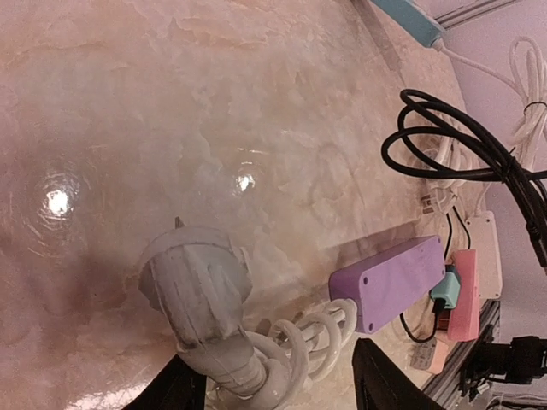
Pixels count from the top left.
(1) How far is the point at (414, 324) from where the picture was taken? Give it in cm.
Solution: 30.2 cm
(2) From this vantage point, how far off is the point at (454, 27)? Give it in cm.
Solution: 61.5 cm
(3) Which one's nearer, the point at (414, 248) or the point at (166, 206)?
Solution: The point at (166, 206)
(4) Is it the point at (197, 378) or the point at (331, 235) that's farther from the camera?
Solution: The point at (331, 235)
(5) How far away does the point at (296, 266) sit from the point where this was shot? Give it in cm.
Solution: 20.9 cm
